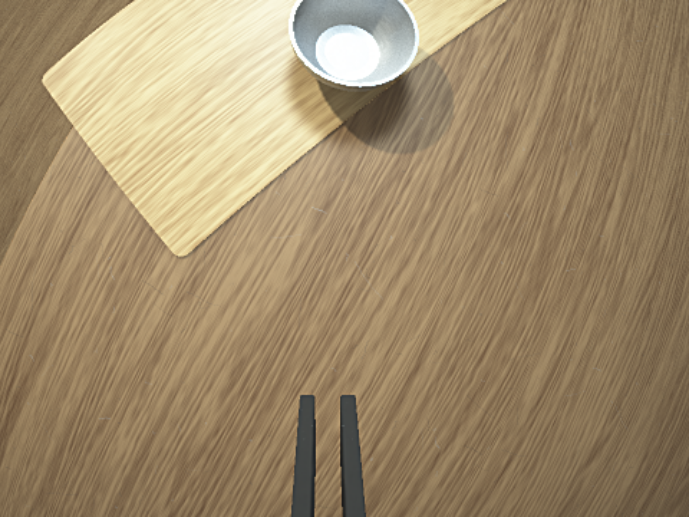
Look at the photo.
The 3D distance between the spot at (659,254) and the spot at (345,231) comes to 34.7 centimeters.
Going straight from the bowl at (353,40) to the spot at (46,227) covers 31.6 centimeters.
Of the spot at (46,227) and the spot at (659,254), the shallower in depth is the spot at (46,227).
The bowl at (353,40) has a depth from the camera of 38.8 centimeters.
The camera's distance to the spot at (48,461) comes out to 33.2 centimeters.
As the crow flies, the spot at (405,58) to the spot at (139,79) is 23.0 centimeters.
